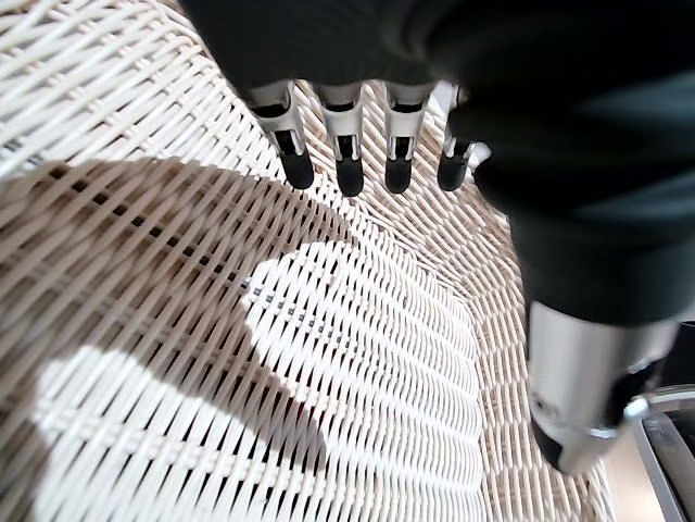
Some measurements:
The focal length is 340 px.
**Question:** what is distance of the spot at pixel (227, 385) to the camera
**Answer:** 110 mm

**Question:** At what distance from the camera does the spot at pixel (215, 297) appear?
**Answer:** 117 mm

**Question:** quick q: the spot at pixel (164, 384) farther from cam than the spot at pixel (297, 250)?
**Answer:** no

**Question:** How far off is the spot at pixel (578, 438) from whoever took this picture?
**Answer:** 77 mm

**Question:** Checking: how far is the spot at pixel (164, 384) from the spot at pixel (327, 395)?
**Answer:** 61 mm

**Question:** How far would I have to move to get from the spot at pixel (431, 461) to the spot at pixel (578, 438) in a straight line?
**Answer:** 110 mm

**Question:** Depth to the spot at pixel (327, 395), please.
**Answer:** 138 mm

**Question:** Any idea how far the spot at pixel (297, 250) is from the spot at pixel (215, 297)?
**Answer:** 47 mm

